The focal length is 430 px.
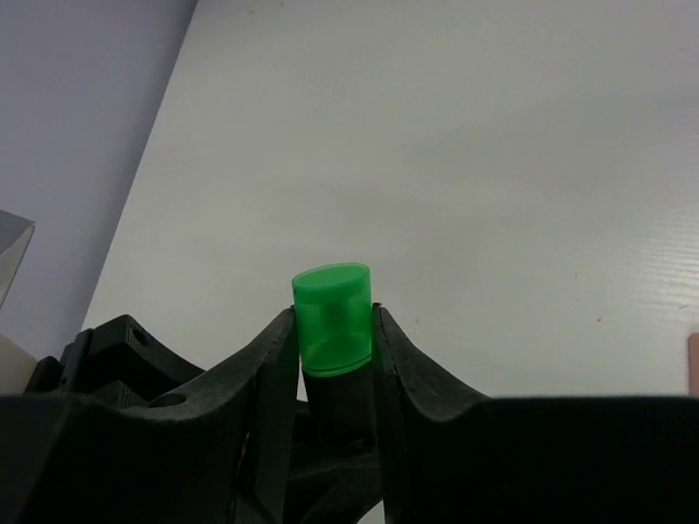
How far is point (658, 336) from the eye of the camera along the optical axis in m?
0.204

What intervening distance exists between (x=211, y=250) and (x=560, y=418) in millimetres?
395

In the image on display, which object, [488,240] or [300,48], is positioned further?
[300,48]

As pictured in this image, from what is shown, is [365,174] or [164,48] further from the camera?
[164,48]

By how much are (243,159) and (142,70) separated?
0.278 meters

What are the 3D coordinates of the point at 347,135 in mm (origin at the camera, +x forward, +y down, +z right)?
(343, -103, -3)

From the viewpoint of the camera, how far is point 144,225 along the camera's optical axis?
0.470m

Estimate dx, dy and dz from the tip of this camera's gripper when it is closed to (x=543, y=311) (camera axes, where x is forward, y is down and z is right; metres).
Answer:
(0.086, 0.006, 0.110)

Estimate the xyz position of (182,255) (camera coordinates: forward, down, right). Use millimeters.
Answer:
(420, -9, -165)

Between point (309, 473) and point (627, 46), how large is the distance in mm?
281

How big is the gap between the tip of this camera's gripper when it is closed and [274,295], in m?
0.202

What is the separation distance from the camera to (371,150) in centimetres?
32.7

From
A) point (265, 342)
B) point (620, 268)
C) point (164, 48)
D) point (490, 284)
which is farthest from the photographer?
point (164, 48)

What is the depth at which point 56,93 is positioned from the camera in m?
0.486

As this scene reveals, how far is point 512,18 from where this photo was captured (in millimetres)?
290

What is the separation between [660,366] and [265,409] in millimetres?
202

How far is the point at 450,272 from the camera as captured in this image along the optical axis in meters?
0.269

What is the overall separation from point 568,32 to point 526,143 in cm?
7.6

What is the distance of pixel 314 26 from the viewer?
400 millimetres

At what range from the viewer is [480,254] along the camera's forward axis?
26.2 centimetres

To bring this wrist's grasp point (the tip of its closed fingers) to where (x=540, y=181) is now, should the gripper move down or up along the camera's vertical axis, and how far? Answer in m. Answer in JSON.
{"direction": "up", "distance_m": 0.068}

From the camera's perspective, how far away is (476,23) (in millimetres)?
305

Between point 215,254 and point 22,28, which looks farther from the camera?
point 22,28

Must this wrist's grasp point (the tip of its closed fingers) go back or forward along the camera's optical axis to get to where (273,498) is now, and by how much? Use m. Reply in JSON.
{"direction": "back", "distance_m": 0.060}

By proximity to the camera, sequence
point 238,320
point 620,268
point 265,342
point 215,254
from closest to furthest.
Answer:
point 265,342
point 620,268
point 238,320
point 215,254

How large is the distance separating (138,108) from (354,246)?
422 millimetres

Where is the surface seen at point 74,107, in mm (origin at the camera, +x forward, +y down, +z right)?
(503, -186, -326)
